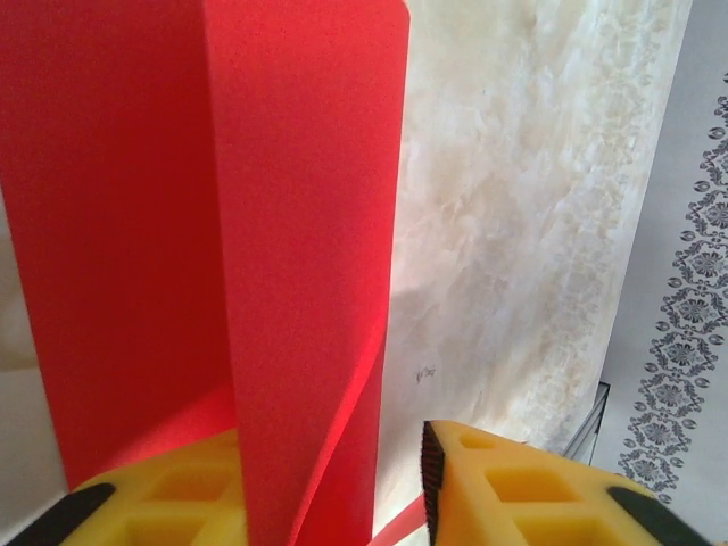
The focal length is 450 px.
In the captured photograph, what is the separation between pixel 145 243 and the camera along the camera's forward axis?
3.47 inches

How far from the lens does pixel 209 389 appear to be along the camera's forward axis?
10.7 cm

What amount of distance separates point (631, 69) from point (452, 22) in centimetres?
25.9

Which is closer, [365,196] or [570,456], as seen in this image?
[365,196]

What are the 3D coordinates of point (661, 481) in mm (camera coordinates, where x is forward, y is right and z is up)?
(606, 418, -281)

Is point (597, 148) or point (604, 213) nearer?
point (597, 148)

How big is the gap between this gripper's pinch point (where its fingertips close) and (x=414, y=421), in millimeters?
106

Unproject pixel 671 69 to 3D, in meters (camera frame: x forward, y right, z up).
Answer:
(0.439, 0.313, 0.205)

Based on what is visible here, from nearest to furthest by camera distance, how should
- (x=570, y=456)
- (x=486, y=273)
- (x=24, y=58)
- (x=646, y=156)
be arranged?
(x=24, y=58) < (x=486, y=273) < (x=646, y=156) < (x=570, y=456)

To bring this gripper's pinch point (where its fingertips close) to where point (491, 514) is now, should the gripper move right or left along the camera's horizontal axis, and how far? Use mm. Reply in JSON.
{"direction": "right", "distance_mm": 17}

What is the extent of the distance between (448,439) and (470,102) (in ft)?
0.426

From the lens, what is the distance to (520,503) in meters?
0.060

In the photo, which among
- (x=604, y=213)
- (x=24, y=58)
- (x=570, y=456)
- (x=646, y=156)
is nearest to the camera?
(x=24, y=58)

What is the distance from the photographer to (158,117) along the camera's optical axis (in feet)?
0.273

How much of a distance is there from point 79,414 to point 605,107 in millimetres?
338

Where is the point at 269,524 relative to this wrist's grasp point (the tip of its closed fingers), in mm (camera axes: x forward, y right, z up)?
(-26, -14, -3)

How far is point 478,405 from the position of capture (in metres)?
0.248

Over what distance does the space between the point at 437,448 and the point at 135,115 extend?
80mm

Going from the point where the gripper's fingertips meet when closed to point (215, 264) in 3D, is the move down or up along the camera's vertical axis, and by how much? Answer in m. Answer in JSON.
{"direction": "up", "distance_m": 0.037}

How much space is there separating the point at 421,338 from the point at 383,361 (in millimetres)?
25

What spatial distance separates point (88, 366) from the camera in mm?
84

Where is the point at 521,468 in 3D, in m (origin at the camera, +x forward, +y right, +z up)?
(0.071, 0.026, -0.030)

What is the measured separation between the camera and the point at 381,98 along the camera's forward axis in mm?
124

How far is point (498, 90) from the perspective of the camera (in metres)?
0.180

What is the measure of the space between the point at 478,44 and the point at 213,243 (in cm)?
12.3

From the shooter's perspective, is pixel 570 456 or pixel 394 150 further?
pixel 570 456

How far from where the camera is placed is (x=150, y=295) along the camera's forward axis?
91mm
